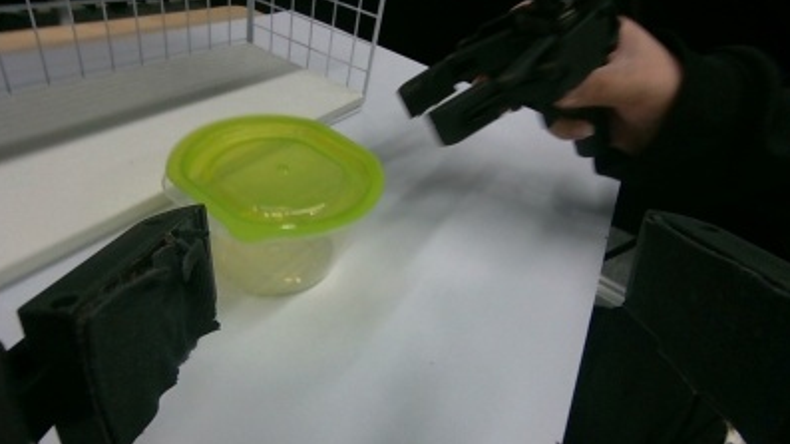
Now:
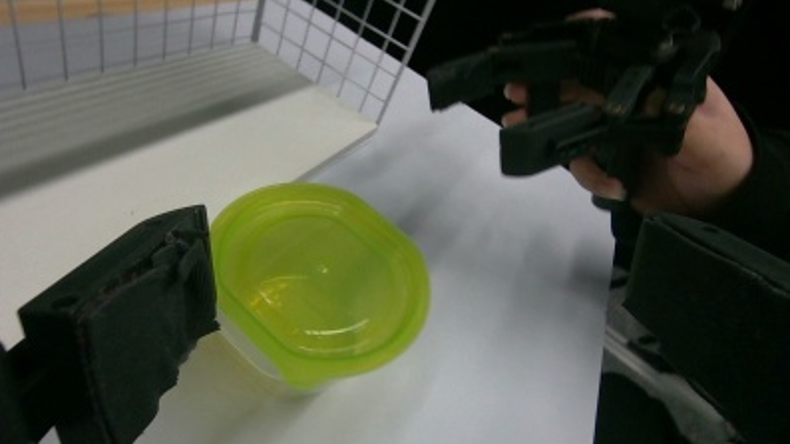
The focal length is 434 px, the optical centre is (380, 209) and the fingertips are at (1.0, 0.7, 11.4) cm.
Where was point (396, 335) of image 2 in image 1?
[349, 209]
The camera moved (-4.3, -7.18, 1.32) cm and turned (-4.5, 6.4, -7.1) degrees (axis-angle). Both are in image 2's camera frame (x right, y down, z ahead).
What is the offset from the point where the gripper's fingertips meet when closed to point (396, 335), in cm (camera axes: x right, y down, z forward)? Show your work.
Match in image 1: (349, 209)
Lens distortion: small
Corrected for the turn = (349, 209) rotated by (4.5, -6.4, 7.1) degrees = (302, 168)
Parallax in y = 168 - 335 = -167 px
Pixels from centre = 168 - 209 = -41 px
Depth = (focal length · move down - pixels from centre · move ahead) / parallax = (434 · (-7.18) - (-41) · 1.32) / (-167) = (-3116.12 - (-54.12)) / (-167) = -3062 / (-167) = 18.3 cm
Right of the camera = (x - centre x) · depth / focal length = (396 - 380) · 18.3 / 434 = 0.7 cm
Down from the camera = (y - centre y) · depth / focal length = (335 - 209) · 18.3 / 434 = 5.3 cm
Offset = (right, down, depth) - fingertips = (0.7, 5.3, 18.3) - (1.0, 0.7, 11.4) = (-0.3, 4.6, 6.9) cm
Between the fingers? no
